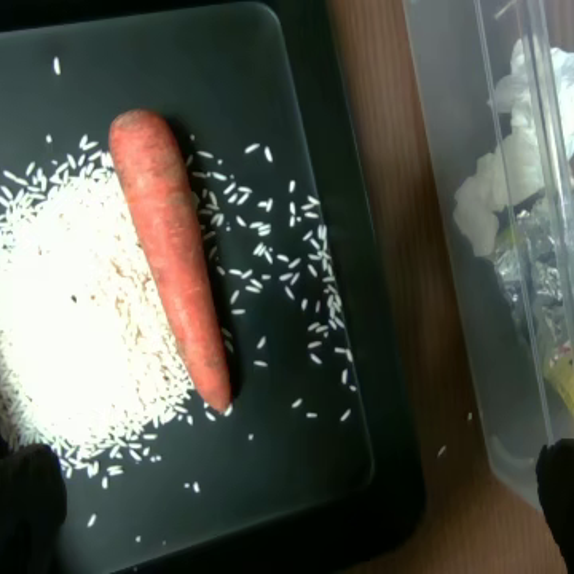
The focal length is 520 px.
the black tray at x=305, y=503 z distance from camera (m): 0.267
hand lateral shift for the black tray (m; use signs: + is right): 0.005
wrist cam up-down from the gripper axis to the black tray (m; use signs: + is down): 0.144
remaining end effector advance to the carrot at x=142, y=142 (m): 0.150
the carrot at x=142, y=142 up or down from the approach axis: up
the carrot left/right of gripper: left
